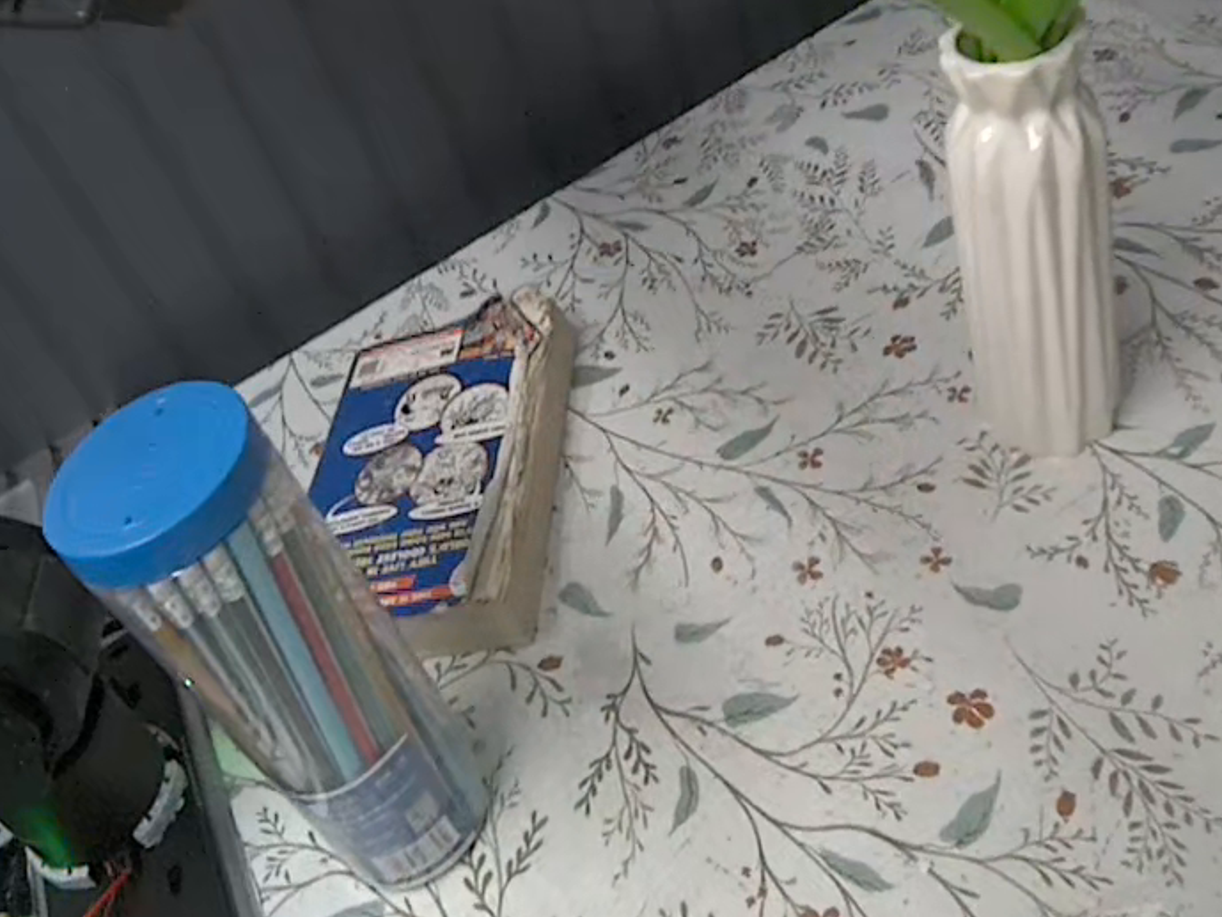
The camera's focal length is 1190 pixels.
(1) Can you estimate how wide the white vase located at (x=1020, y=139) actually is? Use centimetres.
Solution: roughly 5.7 cm
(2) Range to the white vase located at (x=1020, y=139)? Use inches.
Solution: roughly 16.8 in
